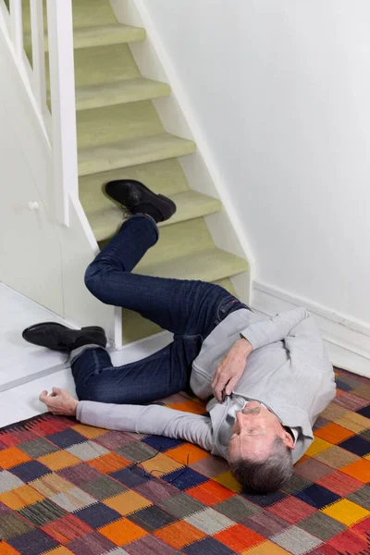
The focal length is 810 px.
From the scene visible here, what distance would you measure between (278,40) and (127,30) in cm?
82

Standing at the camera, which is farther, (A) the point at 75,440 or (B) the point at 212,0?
(B) the point at 212,0

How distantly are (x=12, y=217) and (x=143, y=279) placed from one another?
87cm

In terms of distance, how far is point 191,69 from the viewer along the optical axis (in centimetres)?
365

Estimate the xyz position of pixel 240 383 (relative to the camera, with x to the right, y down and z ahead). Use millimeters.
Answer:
(179, 345, 2637)

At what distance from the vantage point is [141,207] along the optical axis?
331cm

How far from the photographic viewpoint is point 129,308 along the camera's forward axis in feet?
10.1

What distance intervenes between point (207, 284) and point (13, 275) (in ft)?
3.67

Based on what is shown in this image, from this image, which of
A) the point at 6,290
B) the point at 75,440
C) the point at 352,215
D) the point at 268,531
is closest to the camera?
the point at 268,531

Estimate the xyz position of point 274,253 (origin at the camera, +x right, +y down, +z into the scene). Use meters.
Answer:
(0.39, -0.10, 3.53)

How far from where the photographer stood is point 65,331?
3.12m

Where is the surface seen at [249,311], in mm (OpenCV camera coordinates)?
(230, 121, 2900)

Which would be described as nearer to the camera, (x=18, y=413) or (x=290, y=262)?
(x=18, y=413)

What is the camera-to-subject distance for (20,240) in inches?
141

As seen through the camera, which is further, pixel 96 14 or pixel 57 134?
pixel 96 14

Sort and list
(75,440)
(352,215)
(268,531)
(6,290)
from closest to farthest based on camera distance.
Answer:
(268,531) < (75,440) < (352,215) < (6,290)

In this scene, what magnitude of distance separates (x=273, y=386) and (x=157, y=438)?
0.44m

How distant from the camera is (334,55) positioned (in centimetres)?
300

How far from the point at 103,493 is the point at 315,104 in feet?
5.52

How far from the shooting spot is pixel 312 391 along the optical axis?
100 inches

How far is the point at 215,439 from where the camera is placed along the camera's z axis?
8.25 ft

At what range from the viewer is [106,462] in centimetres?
254

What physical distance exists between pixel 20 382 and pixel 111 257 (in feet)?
1.90
